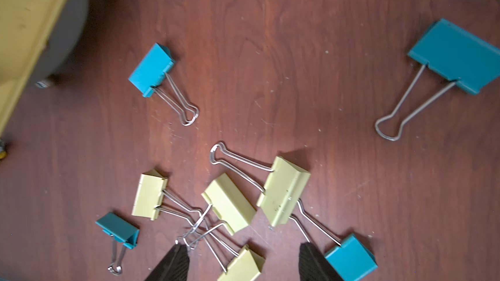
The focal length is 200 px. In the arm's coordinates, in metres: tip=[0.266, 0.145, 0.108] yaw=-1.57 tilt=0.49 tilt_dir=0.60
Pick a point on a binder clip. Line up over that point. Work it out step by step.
Binder clip: at (449, 50)
Spot straight below the gripper: (272, 200)
Gap right in the image ~ 0.122 m
Gap up in the image ~ 0.111 m
Image right, in the arm's axes = (cos(yaw), sin(yaw)) = (cos(-1.57), sin(-1.57)) = (0.001, -1.000)
Image up, in the arm's axes = (-sin(yaw), cos(yaw)) = (1.000, 0.001)
Move = gap right * image right + gap up * image up = 0.122 * (0.001, -1.000) + 0.111 * (1.000, 0.001) = (0.111, -0.122) m
Goal = tip + move = (0.266, 0.145) + (0.111, -0.122) = (0.377, 0.023) m
Distance to move = sqrt(0.111**2 + (-0.122)**2) = 0.165 m
Lined up before the move (within 0.02 m)? 0.165 >= 0.02, so no
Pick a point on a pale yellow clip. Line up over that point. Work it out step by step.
Pale yellow clip: at (152, 185)
Spot straight below the gripper: (272, 200)
Gap right in the image ~ -0.138 m
Gap up in the image ~ -0.002 m
Image right, in the arm's axes = (cos(yaw), sin(yaw)) = (cos(-1.57), sin(-1.57)) = (0.001, -1.000)
Image up, in the arm's axes = (-sin(yaw), cos(yaw)) = (1.000, 0.001)
Move = gap right * image right + gap up * image up = -0.138 * (0.001, -1.000) + (-0.002) * (1.000, 0.001) = (-0.002, 0.138) m
Goal = tip + move = (0.266, 0.145) + (-0.002, 0.138) = (0.264, 0.283) m
Distance to move = sqrt((-0.002)**2 + 0.138**2) = 0.138 m
Lined up before the move (within 0.02 m)? 0.138 >= 0.02, so no
